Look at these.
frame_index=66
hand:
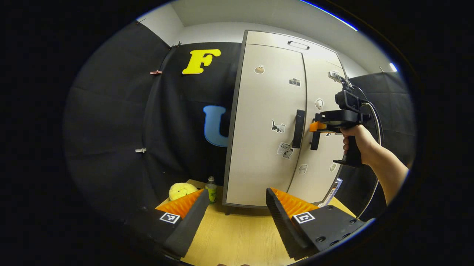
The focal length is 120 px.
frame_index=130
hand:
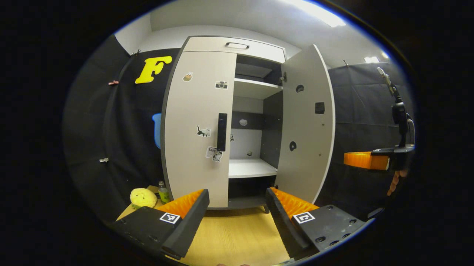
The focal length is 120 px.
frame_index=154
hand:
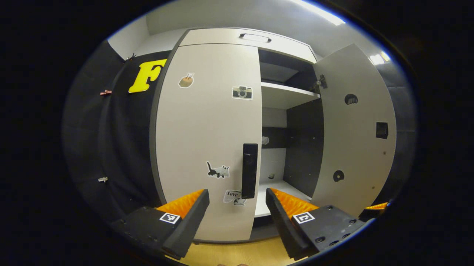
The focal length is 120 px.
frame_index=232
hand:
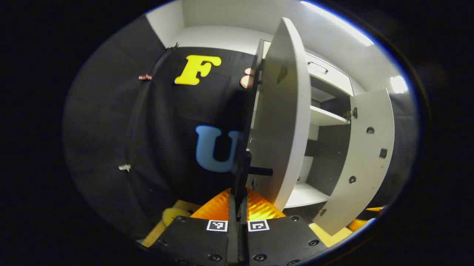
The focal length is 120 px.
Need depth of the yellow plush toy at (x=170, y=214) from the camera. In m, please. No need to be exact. 0.40 m.
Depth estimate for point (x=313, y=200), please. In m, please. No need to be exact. 0.40 m.
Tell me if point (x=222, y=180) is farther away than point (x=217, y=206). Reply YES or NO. YES.
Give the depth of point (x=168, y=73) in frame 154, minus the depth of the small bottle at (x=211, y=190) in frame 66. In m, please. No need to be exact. -0.32 m.
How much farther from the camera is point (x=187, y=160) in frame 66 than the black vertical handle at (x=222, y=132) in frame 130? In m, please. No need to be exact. 0.46 m.
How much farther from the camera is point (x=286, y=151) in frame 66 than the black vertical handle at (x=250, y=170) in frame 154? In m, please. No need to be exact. 0.18 m.
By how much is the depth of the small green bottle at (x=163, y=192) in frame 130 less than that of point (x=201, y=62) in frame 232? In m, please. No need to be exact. 0.22 m.
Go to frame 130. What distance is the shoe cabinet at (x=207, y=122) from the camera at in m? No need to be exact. 0.42 m.
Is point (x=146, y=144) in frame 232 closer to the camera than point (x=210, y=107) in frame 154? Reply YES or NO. NO.
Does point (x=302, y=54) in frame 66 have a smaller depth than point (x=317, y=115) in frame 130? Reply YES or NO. NO.
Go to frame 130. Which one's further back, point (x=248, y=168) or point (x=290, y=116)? Point (x=248, y=168).
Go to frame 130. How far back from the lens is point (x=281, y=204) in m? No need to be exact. 0.10 m.
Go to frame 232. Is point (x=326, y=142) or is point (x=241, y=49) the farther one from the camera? Point (x=241, y=49).
